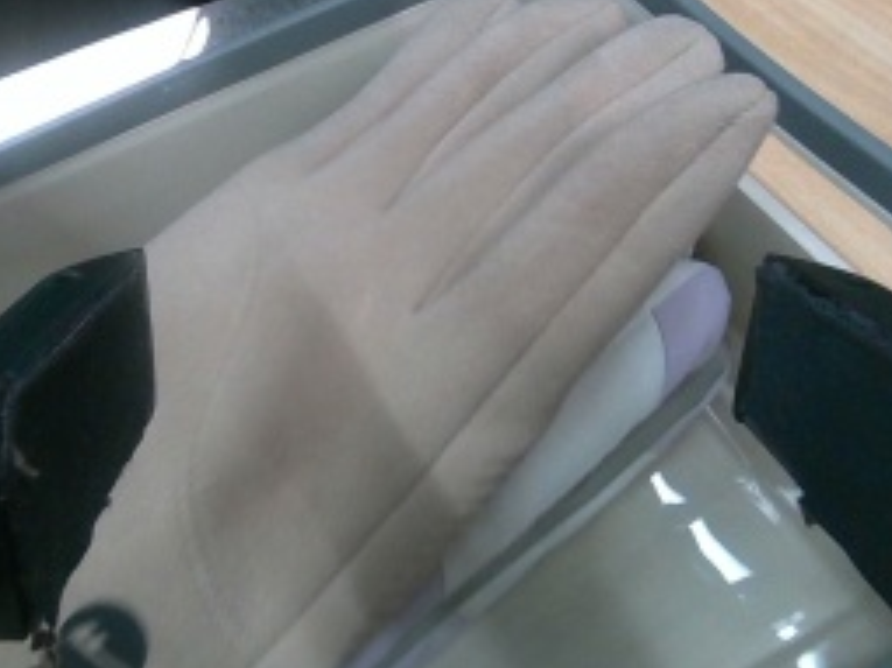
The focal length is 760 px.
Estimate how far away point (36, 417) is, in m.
0.068
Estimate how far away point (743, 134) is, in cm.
15.5
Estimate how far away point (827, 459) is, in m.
0.079
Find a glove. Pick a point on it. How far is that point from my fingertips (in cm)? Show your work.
Where the fingertips would meet: at (429, 305), depth: about 11.2 cm
Glove: at (547, 124), depth: about 16.6 cm
Forward = object depth - fingertip depth = 16.6 - 11.2 = 5.4 cm
Right of the fingertips: about 3.0 cm
Down from the fingertips: about -3.6 cm
Total distance = sqrt(forward^2 + right^2 + down^2) = sqrt(5.4^2 + 3.0^2 + (-3.6)^2) = 7.1 cm
